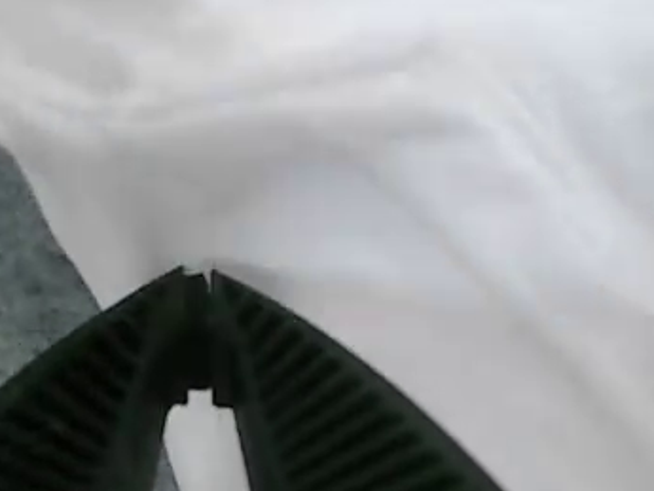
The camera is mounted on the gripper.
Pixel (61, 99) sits 12 cm from the camera.
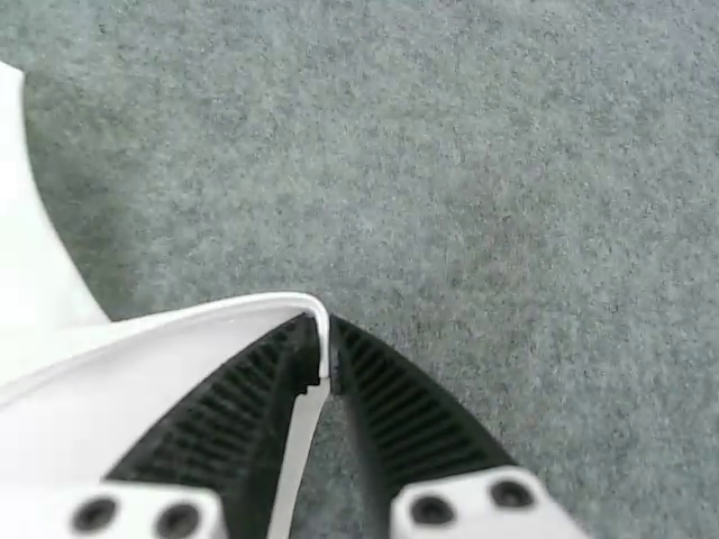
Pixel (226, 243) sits 17 cm from the camera.
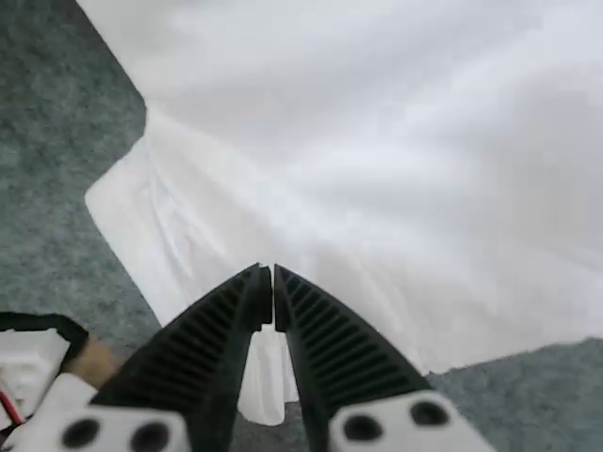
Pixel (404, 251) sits 16 cm from the camera.
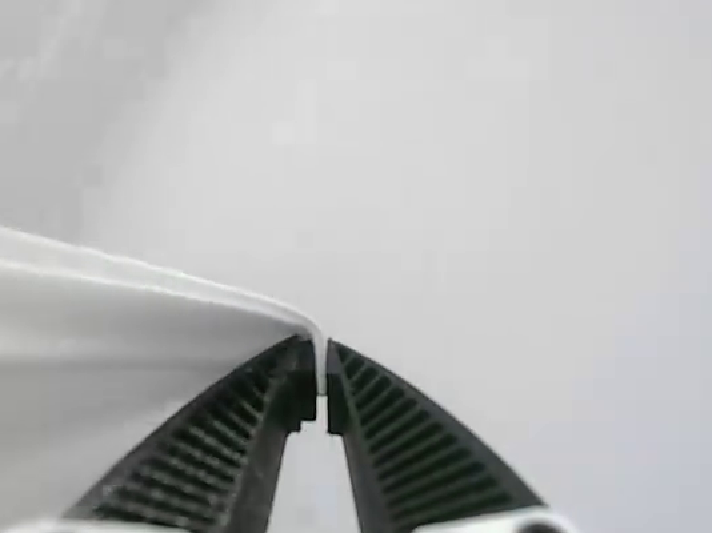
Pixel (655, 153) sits 35 cm from the camera.
